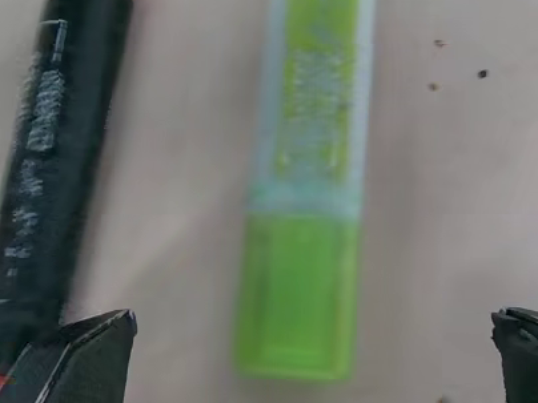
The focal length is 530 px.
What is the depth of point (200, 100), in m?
0.124
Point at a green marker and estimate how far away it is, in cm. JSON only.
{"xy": [306, 184], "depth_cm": 11.4}
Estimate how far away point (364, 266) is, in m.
0.118
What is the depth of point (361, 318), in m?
0.116
